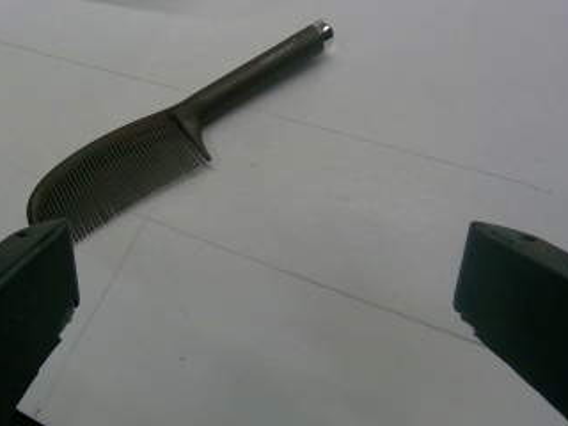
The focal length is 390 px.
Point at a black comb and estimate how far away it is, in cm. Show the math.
Position in the image: (135, 158)
Opposite edges: (33, 223), (331, 40)
Size in pixels = √((331 - 33)² + (223 - 40)²) = 350 px
True size ≈ 21.3 cm
Depth = focal length · true size / size in pixels = 390 · 21.3 / 350 = 23.7 cm
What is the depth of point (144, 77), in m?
0.266
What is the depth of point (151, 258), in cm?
20.6
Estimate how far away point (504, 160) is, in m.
0.212
